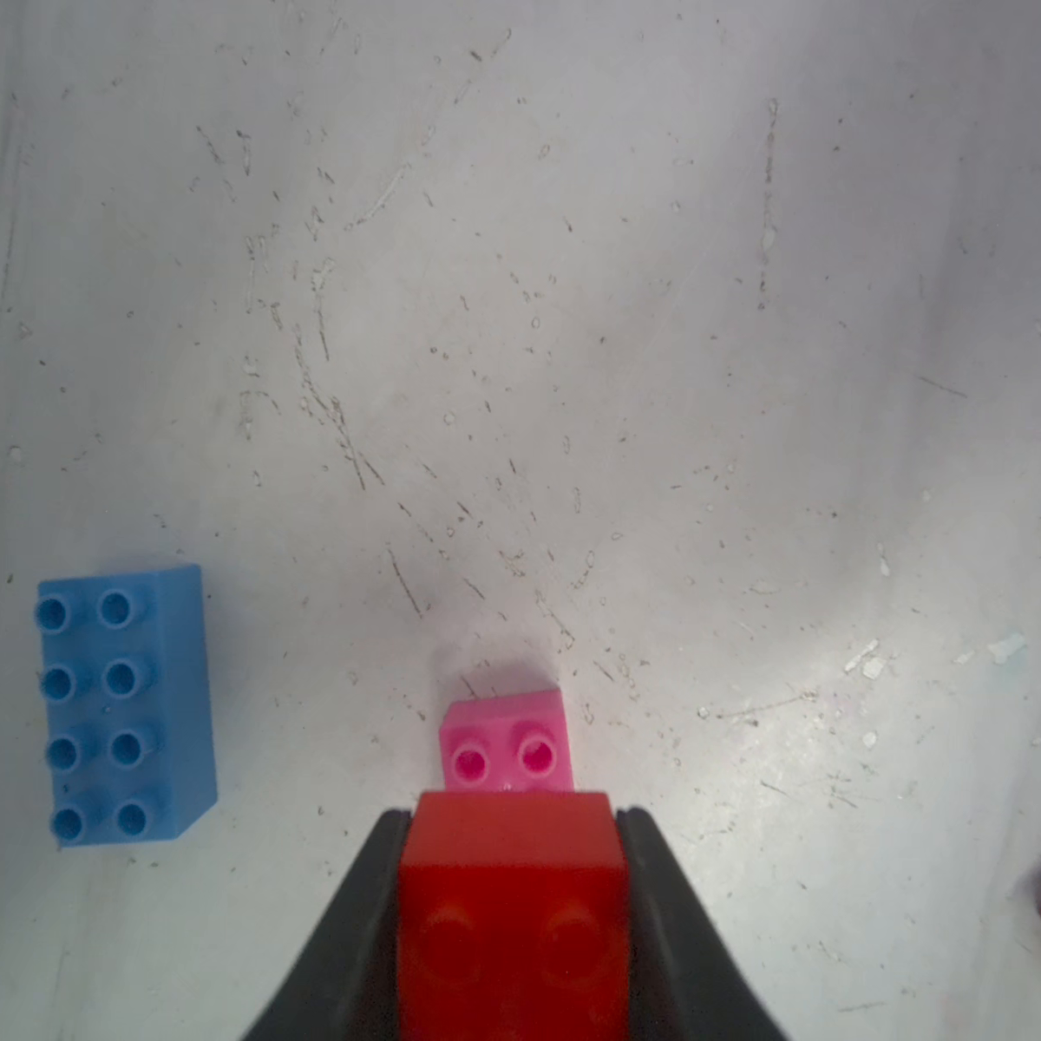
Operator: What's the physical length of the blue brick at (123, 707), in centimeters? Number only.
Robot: 6.1
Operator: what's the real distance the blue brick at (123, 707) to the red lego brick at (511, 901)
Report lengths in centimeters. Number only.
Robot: 11.8
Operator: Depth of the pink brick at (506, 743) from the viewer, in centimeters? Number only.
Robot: 14.4
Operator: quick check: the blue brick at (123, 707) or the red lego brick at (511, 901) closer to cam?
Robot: red lego brick
